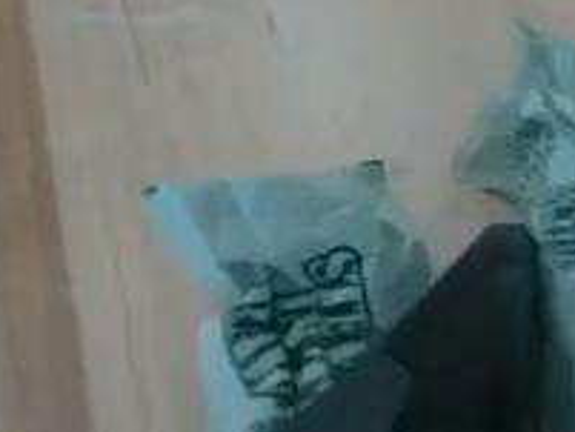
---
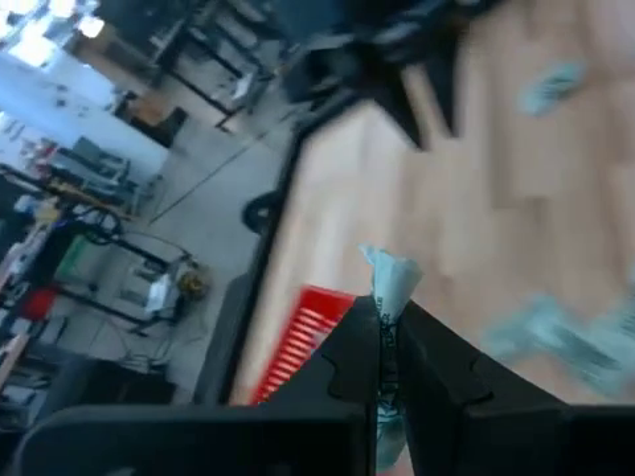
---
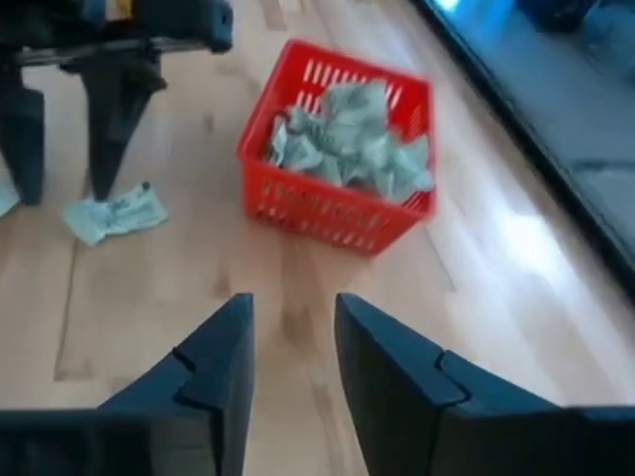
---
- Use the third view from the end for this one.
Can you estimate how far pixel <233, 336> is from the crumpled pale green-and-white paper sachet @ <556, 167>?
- About 4.1 cm apart.
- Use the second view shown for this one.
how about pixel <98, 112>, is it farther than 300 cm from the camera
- yes
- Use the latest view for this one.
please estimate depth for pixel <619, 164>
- It's 220.4 cm away.
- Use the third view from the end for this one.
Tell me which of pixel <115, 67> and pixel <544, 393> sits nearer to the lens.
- Pixel <544, 393> is closer.
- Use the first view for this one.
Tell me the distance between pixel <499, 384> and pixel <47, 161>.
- Straight line: 8.9 cm.
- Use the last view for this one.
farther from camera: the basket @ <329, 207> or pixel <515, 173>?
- I'd go with pixel <515, 173>.
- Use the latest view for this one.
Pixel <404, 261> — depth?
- 30.7 cm or so.
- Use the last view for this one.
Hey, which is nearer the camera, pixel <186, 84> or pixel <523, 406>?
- Closer: pixel <523, 406>
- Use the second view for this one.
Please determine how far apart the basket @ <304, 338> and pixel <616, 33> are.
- Just about 34.8 cm.
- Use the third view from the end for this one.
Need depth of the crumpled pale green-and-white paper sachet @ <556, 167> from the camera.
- 10.3 cm, roughly.
